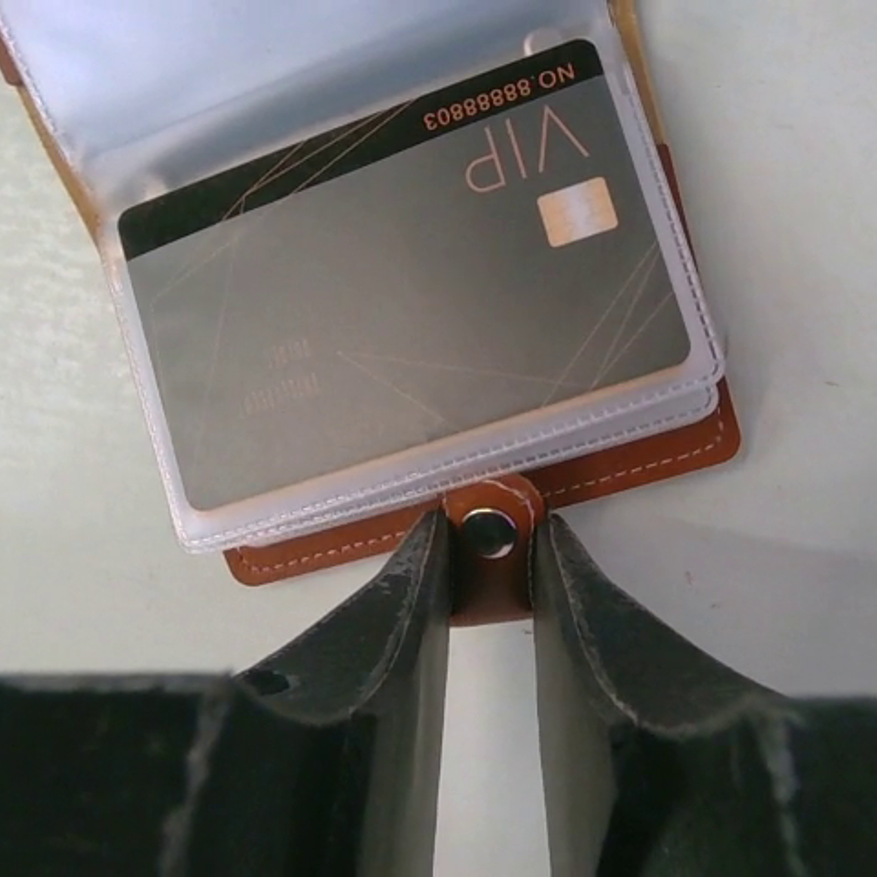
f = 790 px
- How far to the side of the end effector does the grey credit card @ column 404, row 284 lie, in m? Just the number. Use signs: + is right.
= -0.014
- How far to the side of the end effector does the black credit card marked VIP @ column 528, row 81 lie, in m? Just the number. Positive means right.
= 0.006
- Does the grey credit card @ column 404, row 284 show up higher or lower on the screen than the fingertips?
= higher
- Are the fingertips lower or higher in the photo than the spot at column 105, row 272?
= lower
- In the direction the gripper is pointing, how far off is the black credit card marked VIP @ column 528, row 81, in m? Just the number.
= 0.039
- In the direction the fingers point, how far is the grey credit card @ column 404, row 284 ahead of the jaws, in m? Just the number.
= 0.018
